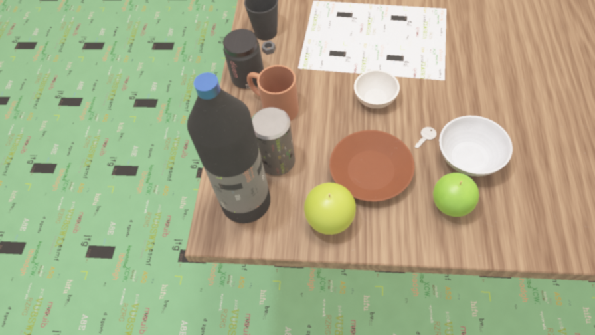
Does the spot at pixel (x=233, y=5) lie beyond 6000 mm of the camera? (Y/N) N
From where this photo was taken, how far away is the nut seen at (x=267, y=45), in millimetres? 1056 mm
which one is more distant the spot at pixel (x=359, y=77) or the spot at pixel (x=234, y=135) The spot at pixel (x=359, y=77)
Depth estimate for the cup seen at (x=263, y=20), please. Report lengths in millimetres. 1015 mm
More than 750 mm between the camera and the bowl seen at (x=376, y=88)? (Y/N) Y
Which is nearer in depth, the spot at pixel (x=144, y=215) or the spot at pixel (x=527, y=195)? The spot at pixel (x=527, y=195)
Distance from the spot at pixel (x=72, y=143) to the nut seen at (x=267, y=45), in millimetres? 1274 mm
Under 2000 mm from the camera, the spot at pixel (x=345, y=217)? (Y/N) Y
